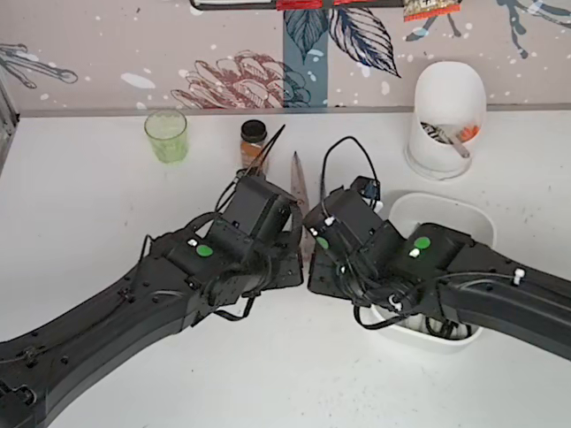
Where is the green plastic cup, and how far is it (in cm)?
(168, 131), 113.4 cm
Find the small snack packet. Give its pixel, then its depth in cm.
(413, 7), 91.0 cm
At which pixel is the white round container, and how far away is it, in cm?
(452, 94), 107.4 cm
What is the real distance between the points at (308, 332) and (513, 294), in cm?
46.5
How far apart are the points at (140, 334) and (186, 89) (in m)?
0.778
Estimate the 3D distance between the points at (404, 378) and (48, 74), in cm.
83.8
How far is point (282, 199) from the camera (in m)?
0.659
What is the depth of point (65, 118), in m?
1.262
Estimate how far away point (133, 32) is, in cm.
115.3
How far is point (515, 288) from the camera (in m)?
0.538
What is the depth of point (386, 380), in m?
0.903
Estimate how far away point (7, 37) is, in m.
1.150
